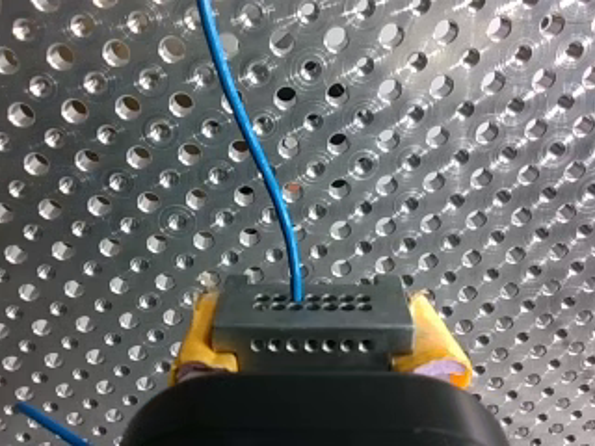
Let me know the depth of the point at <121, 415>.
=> ~293 mm.
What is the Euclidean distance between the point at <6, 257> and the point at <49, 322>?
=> ~38 mm.
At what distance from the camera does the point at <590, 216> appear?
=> ~250 mm.
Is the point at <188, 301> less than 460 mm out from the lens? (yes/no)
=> Yes.
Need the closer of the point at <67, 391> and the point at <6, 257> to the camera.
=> The point at <6, 257>.
